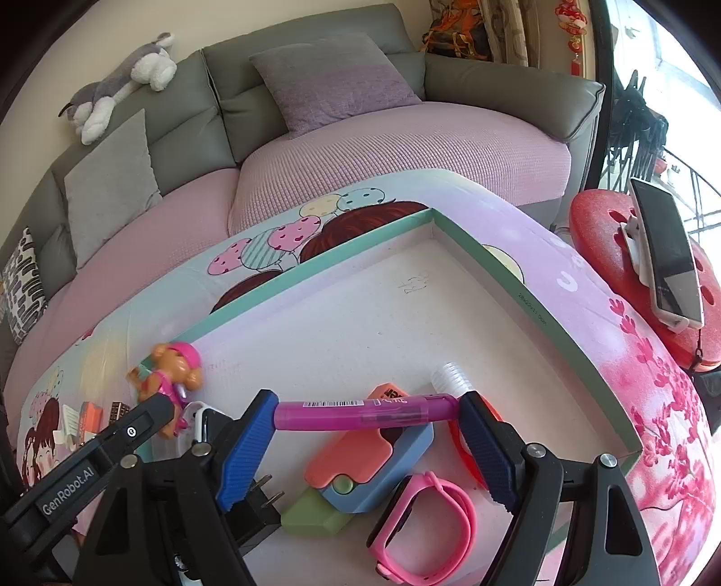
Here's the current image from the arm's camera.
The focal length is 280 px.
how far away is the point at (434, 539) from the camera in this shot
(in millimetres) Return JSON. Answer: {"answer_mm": 107}
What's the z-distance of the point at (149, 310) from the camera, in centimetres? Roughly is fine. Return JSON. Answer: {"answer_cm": 27}
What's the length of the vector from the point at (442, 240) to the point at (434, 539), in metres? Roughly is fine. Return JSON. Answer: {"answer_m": 0.21}
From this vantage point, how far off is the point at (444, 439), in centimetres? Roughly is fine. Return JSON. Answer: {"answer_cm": 14}
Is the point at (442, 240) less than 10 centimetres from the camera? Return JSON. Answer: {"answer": false}
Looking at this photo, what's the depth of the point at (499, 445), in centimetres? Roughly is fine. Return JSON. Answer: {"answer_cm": 7}
